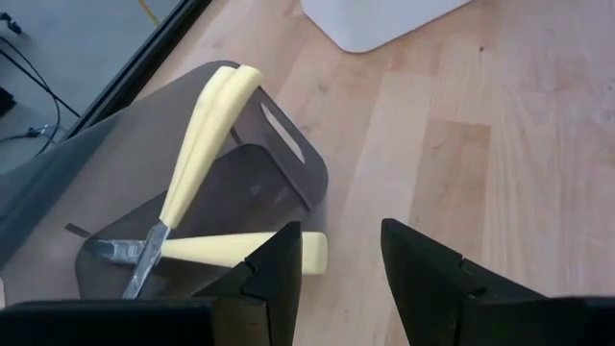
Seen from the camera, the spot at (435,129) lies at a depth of 25.3 centimeters.
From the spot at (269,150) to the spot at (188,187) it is 9.0 centimeters.
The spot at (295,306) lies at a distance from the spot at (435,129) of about 21.1 centimeters.
